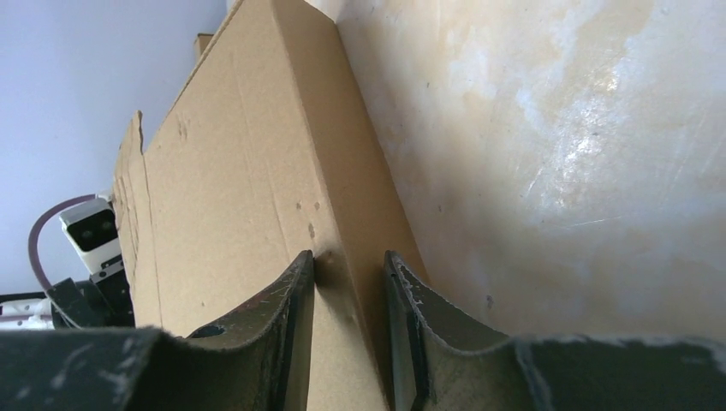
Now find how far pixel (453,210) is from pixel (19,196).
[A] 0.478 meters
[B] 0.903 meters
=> [B] 0.903 meters
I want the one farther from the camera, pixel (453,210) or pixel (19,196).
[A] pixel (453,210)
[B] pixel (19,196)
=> [B] pixel (19,196)
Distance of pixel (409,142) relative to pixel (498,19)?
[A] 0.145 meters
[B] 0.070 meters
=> [B] 0.070 meters
